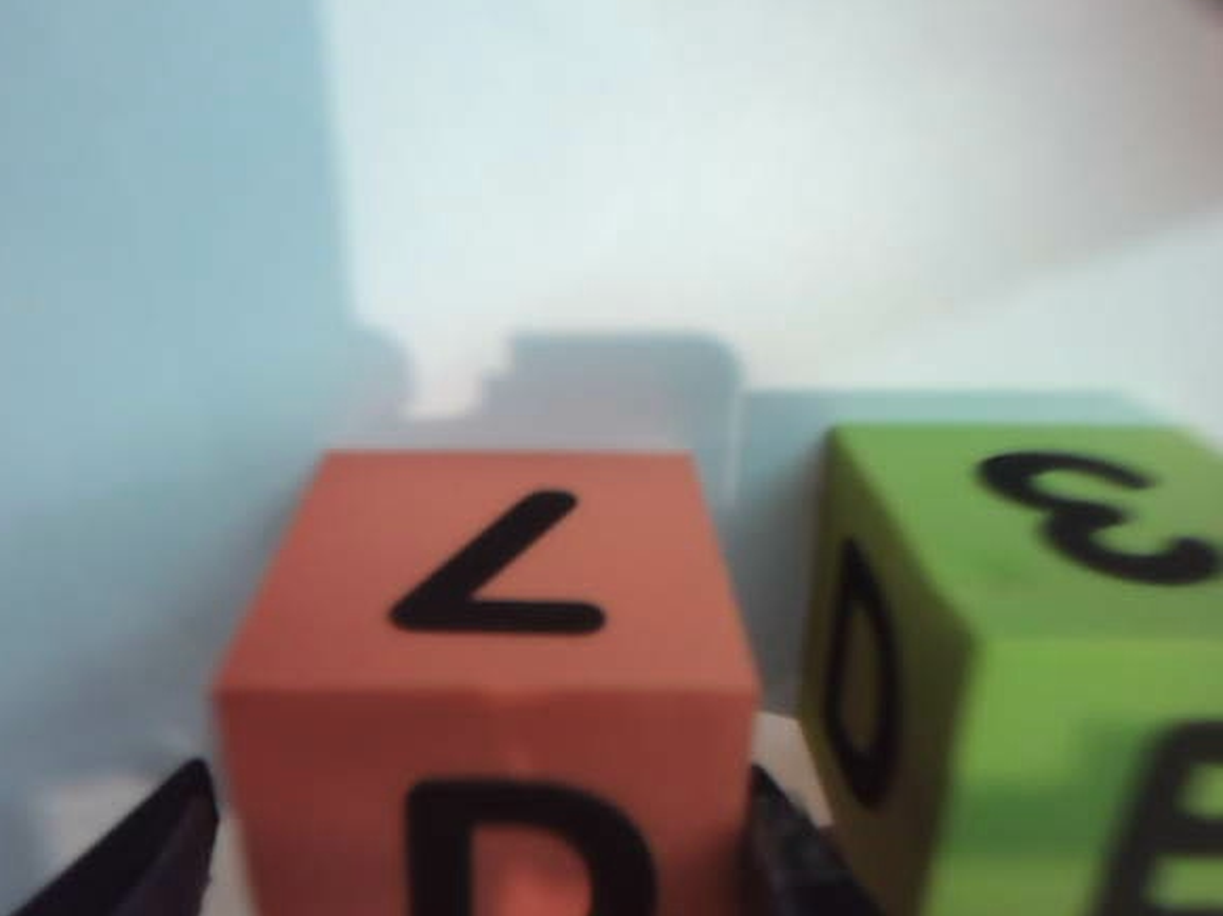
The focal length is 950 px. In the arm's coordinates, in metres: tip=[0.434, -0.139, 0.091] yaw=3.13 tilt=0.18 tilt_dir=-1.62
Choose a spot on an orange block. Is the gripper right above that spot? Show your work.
Orange block: pixel (487, 676)
Where the gripper would land: (473, 800)
Error right in the picture: about 0.002 m
Error up in the picture: about 0.018 m
Picture right, in the arm's axes = (cos(yaw), sin(yaw)) = (cos(3.13), sin(3.13)) = (-1.000, 0.012)
Picture up, in the arm's axes = (-sin(yaw), cos(yaw)) = (-0.012, -1.000)
Move = error right * picture right + error up * picture up = 0.002 * (-1.000, 0.012) + 0.018 * (-0.012, -1.000) = (-0.002, -0.018) m
New position = tip + move = (0.434, -0.139) + (-0.002, -0.018) = (0.432, -0.157) m
Distance to move = sqrt((-0.002)^2 + (-0.018)^2) = 0.018 m
Lined up (within 0.02 m)? 0.018 < 0.02, so yes
